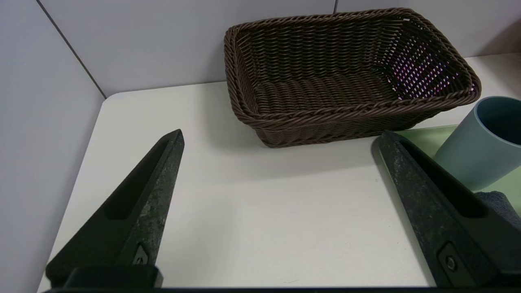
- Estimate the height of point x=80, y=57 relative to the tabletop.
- approximately 2.9 in
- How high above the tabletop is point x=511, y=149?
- approximately 3.9 in
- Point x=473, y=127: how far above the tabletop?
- approximately 3.8 in
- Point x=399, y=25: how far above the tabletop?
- approximately 3.5 in
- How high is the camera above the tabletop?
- approximately 12.3 in
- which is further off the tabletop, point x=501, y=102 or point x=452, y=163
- point x=501, y=102
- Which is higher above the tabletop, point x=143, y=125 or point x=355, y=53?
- point x=355, y=53
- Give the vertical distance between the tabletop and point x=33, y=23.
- approximately 5.9 in
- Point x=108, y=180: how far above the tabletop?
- approximately 0.0 in
